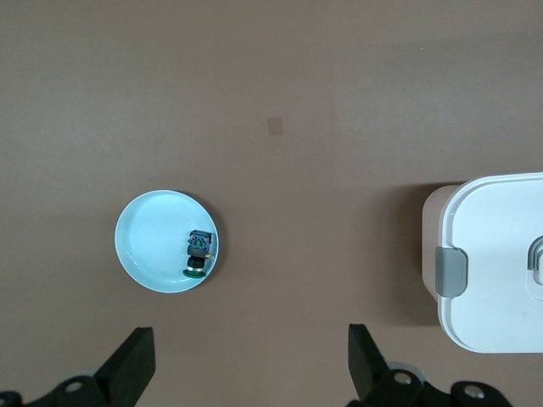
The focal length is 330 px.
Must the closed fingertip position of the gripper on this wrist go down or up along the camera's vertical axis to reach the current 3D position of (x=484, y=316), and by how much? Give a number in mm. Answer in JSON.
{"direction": "down", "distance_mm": 80}

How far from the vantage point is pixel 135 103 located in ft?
1.837

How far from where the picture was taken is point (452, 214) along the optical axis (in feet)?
1.332

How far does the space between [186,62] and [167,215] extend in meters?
0.263

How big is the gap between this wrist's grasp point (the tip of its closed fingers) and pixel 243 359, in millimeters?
506

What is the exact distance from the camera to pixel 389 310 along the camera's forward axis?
1.924 feet

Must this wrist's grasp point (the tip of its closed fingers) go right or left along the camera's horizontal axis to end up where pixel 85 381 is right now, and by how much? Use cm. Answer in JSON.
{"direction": "left", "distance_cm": 5.1}

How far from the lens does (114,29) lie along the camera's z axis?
1.786 ft

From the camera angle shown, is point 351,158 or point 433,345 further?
point 433,345

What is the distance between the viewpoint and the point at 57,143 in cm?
57.8

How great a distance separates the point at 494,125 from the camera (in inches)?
20.98

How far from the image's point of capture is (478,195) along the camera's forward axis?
39.8cm

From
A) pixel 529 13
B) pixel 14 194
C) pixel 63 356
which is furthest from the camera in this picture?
pixel 63 356

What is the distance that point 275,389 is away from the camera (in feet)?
2.039

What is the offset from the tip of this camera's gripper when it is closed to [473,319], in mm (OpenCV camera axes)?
(268, 83, 258)

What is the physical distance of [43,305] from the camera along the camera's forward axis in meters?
0.623

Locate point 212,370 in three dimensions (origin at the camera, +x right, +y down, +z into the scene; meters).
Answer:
(-0.117, 0.311, 0.623)

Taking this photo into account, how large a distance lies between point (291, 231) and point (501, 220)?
30.6 centimetres

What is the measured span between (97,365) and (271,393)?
1.129ft

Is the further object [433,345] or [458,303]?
[433,345]

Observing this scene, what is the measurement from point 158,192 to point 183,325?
0.834 feet

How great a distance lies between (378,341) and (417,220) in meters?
0.230

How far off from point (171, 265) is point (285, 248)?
0.208m

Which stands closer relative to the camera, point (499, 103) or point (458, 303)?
point (458, 303)

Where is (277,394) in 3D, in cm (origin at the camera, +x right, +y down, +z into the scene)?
(0.7, 35.8, 62.3)

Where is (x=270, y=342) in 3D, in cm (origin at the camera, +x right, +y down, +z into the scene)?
(-0.7, 25.2, 60.9)

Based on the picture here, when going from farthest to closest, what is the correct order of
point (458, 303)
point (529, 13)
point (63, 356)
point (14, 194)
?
1. point (63, 356)
2. point (14, 194)
3. point (529, 13)
4. point (458, 303)
